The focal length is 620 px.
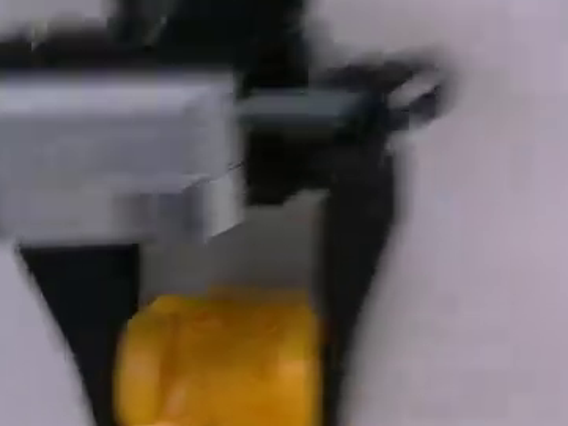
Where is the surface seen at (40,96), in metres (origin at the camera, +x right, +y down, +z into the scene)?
(-0.036, -0.017, 0.096)

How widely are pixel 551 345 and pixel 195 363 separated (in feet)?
0.39

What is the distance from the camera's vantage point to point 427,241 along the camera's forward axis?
22.3 centimetres

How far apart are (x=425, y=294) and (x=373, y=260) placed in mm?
58

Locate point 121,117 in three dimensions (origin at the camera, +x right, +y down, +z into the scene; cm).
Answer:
(-2.4, -1.4, 9.5)

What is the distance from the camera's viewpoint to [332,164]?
0.508 ft

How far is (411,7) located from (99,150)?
234 mm

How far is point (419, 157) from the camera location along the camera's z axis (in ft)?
0.80

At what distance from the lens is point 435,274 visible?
21.6 cm

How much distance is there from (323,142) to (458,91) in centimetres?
13.1

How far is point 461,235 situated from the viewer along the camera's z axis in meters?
0.22

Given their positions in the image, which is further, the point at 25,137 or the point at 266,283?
the point at 266,283

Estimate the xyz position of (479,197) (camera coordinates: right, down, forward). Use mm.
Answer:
(75, -6, 233)

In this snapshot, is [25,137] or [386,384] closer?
[25,137]

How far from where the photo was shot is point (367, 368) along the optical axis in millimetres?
198

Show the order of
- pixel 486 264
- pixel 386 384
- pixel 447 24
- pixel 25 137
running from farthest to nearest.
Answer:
pixel 447 24, pixel 486 264, pixel 386 384, pixel 25 137

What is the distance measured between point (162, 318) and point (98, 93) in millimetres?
94

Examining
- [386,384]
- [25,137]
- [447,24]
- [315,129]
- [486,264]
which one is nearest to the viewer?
[25,137]

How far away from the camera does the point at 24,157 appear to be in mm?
98

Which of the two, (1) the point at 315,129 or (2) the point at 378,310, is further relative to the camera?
(2) the point at 378,310

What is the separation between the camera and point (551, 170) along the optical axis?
23.8cm

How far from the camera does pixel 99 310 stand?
164mm
